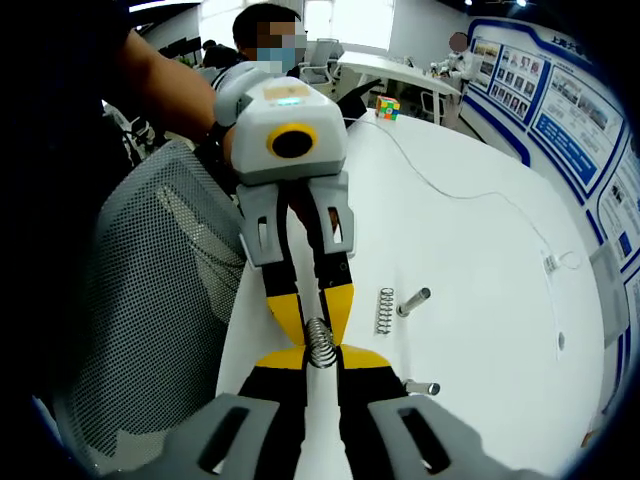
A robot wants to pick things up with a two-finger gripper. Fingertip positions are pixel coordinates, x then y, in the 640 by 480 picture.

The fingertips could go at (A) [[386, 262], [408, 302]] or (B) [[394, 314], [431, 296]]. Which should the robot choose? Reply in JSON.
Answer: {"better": "B", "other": "finger_hits_object"}

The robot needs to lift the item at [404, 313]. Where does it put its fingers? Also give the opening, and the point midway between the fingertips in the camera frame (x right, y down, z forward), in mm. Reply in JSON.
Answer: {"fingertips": [[401, 283], [423, 324]], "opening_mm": 50, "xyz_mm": [92, 59, 200]}

